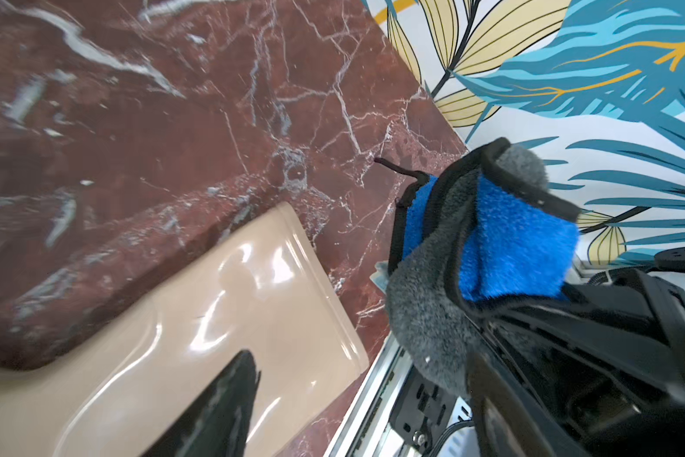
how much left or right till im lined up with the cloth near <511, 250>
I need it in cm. 6.5 cm to the right
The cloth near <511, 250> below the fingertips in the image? no
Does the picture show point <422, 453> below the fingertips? yes
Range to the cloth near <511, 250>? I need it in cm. 12.7 cm
